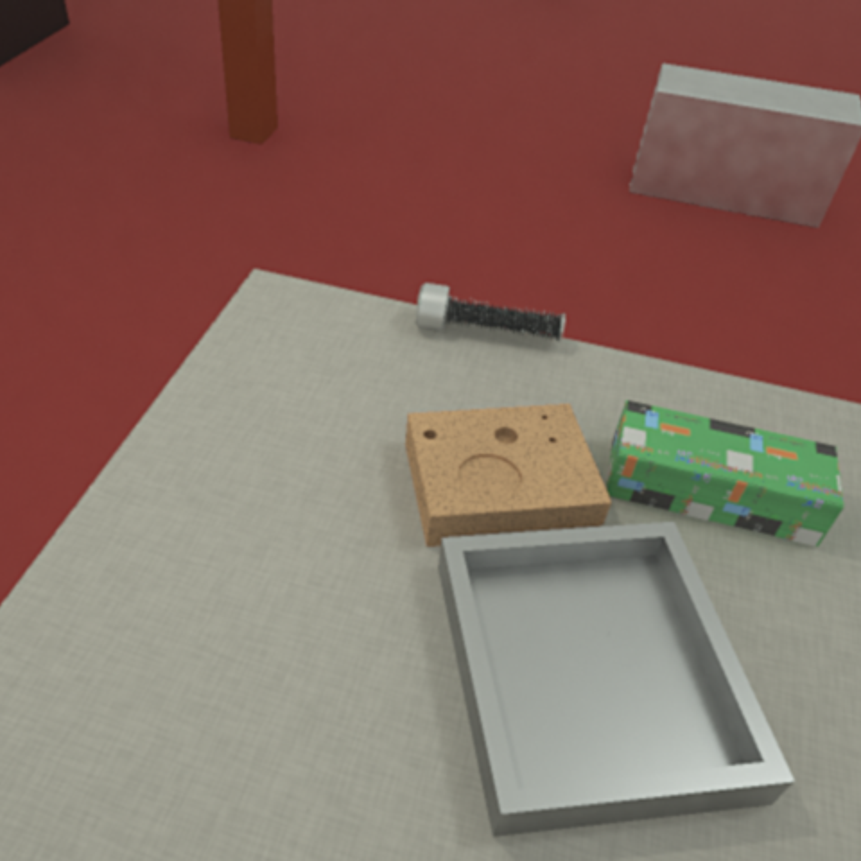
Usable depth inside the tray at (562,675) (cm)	1.6 centimetres
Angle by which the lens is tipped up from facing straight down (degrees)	45°
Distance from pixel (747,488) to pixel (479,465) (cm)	14.3 centimetres
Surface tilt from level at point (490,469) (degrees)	1°
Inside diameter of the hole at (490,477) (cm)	3.5 centimetres
